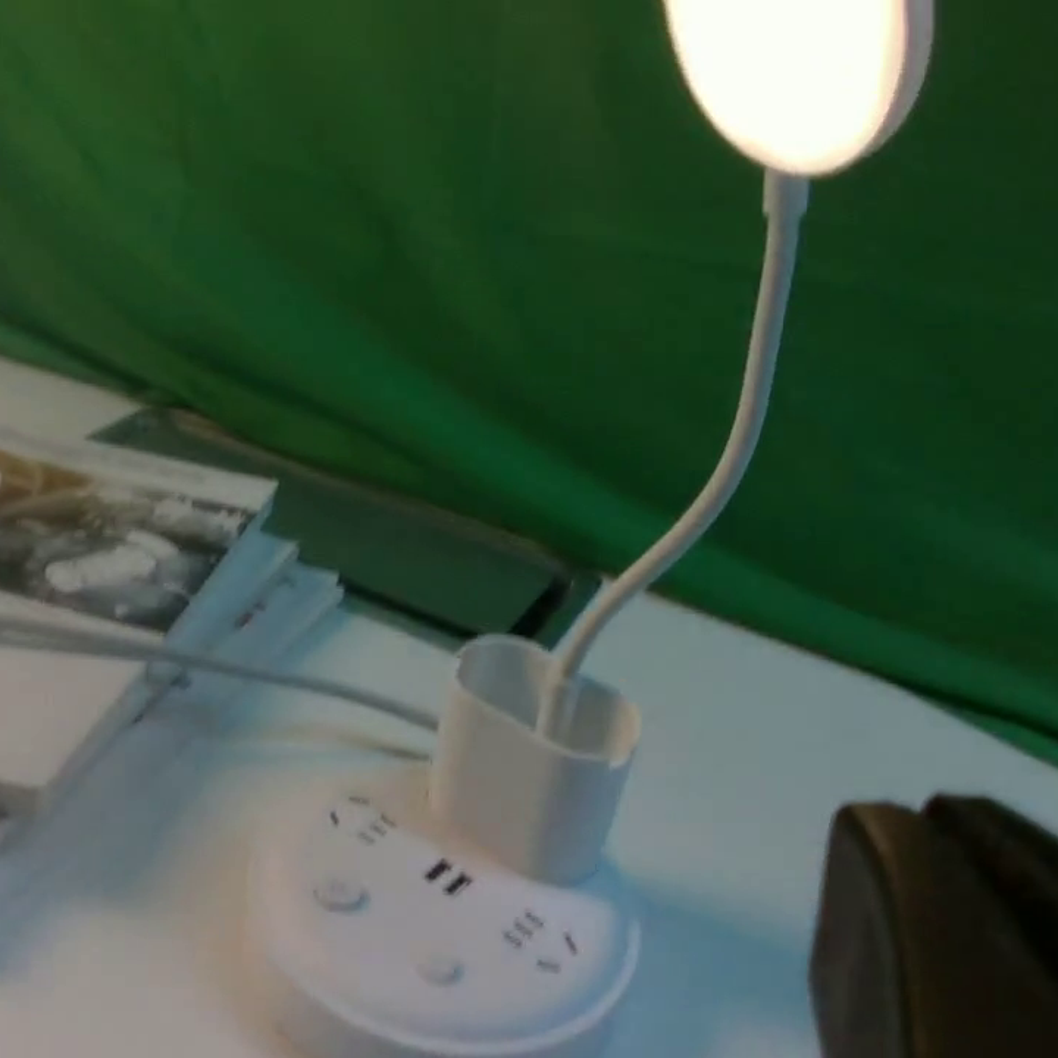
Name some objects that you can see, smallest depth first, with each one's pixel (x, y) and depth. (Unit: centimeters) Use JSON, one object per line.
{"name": "white desk lamp", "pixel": [473, 907], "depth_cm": 44.4}
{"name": "dark green case", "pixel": [454, 576], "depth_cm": 69.2}

